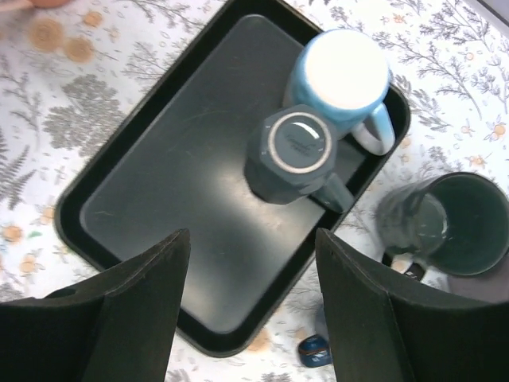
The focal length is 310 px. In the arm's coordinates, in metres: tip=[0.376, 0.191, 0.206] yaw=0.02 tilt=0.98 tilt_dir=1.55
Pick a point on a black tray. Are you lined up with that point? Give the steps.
Black tray: pixel (167, 174)
Where the gripper would land if lowered vertically: (244, 230)
Error right in the image ≈ -0.084 m
Error up in the image ≈ 0.060 m
Image right, in the arm's axes = (cos(yaw), sin(yaw)) = (cos(0.02), sin(0.02)) = (1.000, 0.020)
Image up, in the arm's axes = (-sin(yaw), cos(yaw)) = (-0.020, 1.000)
Move = error right × image right + error up × image up = -0.084 × (1.000, 0.020) + 0.060 × (-0.020, 1.000) = (-0.085, 0.058) m
Target = tip + move = (0.376, 0.191) + (-0.085, 0.058) = (0.291, 0.249) m
Length of the move = √((-0.085)² + 0.058²) = 0.103 m
Lined up (within 0.02 m)? 0.103 ≥ 0.02, so no
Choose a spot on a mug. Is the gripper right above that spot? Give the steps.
Mug: pixel (339, 77)
Where the gripper would land if lowered vertically: (244, 230)
Error right in the image ≈ 0.079 m
Error up in the image ≈ 0.129 m
Image right, in the arm's axes = (cos(yaw), sin(yaw)) = (cos(0.02), sin(0.02)) = (1.000, 0.020)
Image up, in the arm's axes = (-sin(yaw), cos(yaw)) = (-0.020, 1.000)
Move = error right × image right + error up × image up = 0.079 × (1.000, 0.020) + 0.129 × (-0.020, 1.000) = (0.076, 0.131) m
Target = tip + move = (0.376, 0.191) + (0.076, 0.131) = (0.452, 0.322) m
Length of the move = √(0.076² + 0.131²) = 0.151 m
Lined up (within 0.02 m)? 0.151 ≥ 0.02, so no
